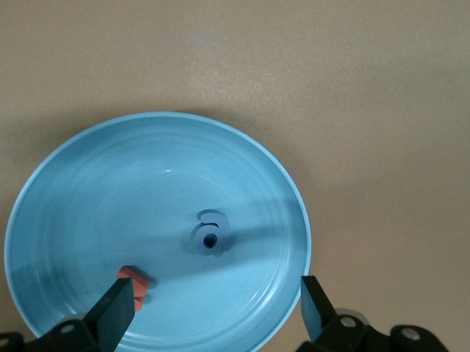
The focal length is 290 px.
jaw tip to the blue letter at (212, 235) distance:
5 cm
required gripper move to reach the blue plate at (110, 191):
8 cm left, 5 cm up and 4 cm forward
